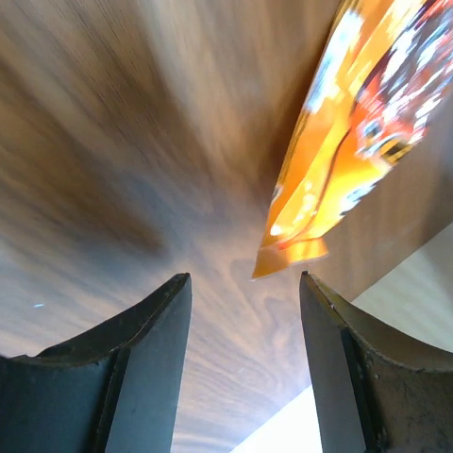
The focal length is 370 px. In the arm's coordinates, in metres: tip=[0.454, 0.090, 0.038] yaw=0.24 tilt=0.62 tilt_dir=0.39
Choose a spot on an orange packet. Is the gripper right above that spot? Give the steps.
Orange packet: at (363, 124)
Spot straight below the gripper: (213, 241)
Error right in the picture: about 0.052 m
Error up in the picture: about 0.051 m
Picture right, in the arm's axes = (cos(yaw), sin(yaw)) = (cos(0.24), sin(0.24)) = (0.971, 0.238)
Picture up, in the arm's axes = (-sin(yaw), cos(yaw)) = (-0.238, 0.971)
Move = error right * picture right + error up * picture up = 0.052 * (0.971, 0.238) + 0.051 * (-0.238, 0.971) = (0.038, 0.062) m
Goal = tip + move = (0.454, 0.090) + (0.038, 0.062) = (0.492, 0.152) m
Distance to move = sqrt(0.038^2 + 0.062^2) = 0.073 m
Lined up (within 0.02 m)? 0.073 >= 0.02, so no
